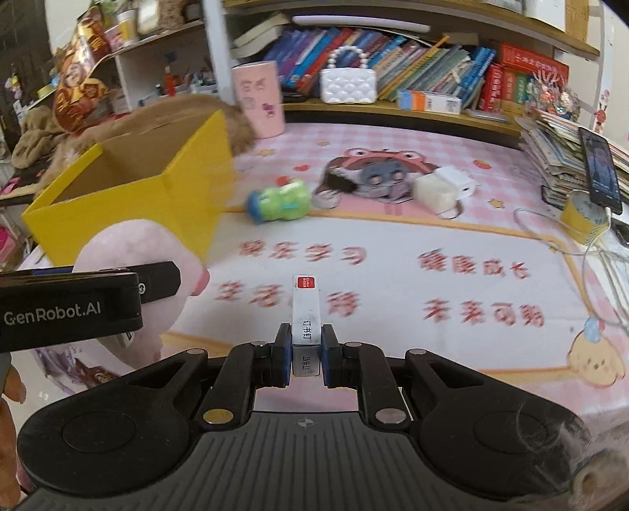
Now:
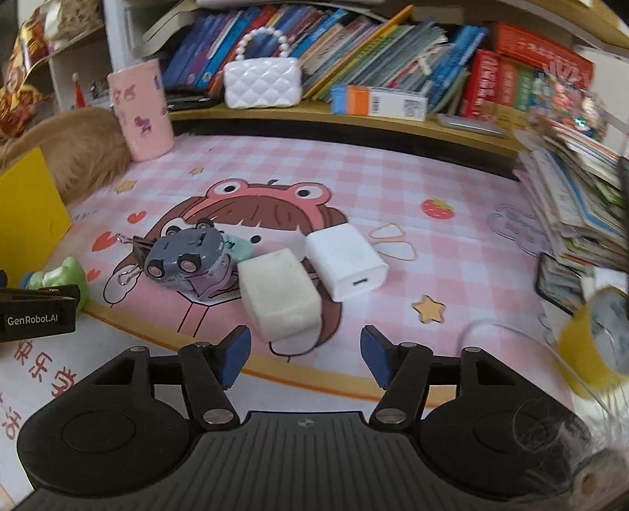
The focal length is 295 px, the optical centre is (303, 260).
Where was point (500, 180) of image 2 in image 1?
[512, 151]
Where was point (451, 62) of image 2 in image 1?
[472, 74]
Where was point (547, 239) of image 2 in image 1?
[544, 179]
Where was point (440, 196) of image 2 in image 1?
[480, 158]
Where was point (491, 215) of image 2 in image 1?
[511, 168]
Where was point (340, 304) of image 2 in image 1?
[458, 201]
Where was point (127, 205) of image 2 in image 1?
[280, 163]
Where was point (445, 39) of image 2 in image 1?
[469, 58]
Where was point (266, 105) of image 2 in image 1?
[353, 102]
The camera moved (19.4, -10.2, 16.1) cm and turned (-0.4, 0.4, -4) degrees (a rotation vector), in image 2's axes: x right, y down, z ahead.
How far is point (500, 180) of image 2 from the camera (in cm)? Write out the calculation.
Same point in image 1: (512, 151)
Lens distortion: too large to triangulate
Depth ≈ 34.8 cm
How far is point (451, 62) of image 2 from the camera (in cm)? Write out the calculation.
Same point in image 1: (472, 74)
Lens distortion: too large to triangulate
Depth ≈ 34.4 cm
